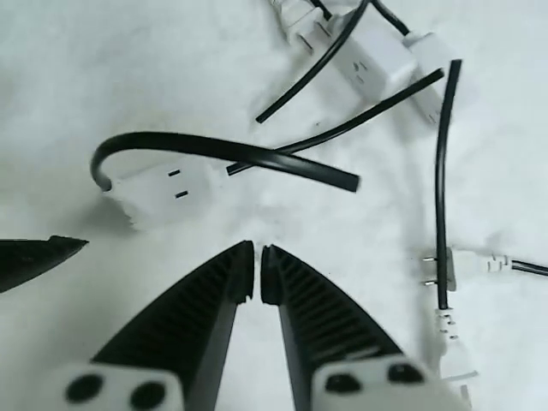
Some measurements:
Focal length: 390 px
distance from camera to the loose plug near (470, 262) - 21.5 centimeters
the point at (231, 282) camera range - 11.6 centimeters
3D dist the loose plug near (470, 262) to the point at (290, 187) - 10.7 centimeters
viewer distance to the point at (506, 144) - 22.8 centimeters
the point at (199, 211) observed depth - 22.1 centimeters
